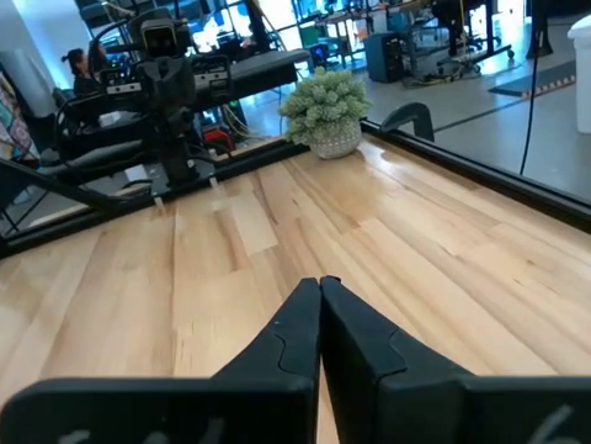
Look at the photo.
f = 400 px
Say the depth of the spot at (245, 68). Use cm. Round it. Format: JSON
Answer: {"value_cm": 105}
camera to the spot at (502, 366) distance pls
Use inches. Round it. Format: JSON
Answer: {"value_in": 11}
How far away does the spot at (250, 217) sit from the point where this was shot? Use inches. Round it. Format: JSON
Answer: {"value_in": 23}
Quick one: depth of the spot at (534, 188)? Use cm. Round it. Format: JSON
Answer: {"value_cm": 42}
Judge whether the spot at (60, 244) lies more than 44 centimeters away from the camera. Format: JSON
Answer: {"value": true}
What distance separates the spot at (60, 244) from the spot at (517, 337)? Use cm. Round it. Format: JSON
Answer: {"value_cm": 70}
